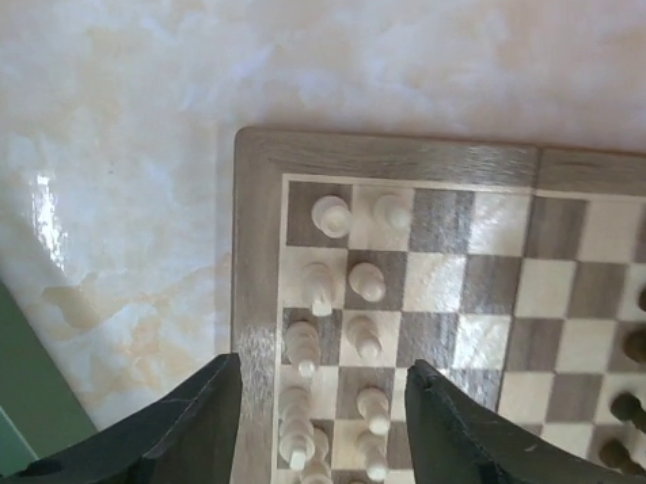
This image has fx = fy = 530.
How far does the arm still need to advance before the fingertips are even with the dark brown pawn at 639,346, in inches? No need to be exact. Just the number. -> 3
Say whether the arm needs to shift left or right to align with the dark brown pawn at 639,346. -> right
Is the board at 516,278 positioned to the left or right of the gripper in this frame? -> right
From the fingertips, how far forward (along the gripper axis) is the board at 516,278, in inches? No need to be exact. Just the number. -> 4
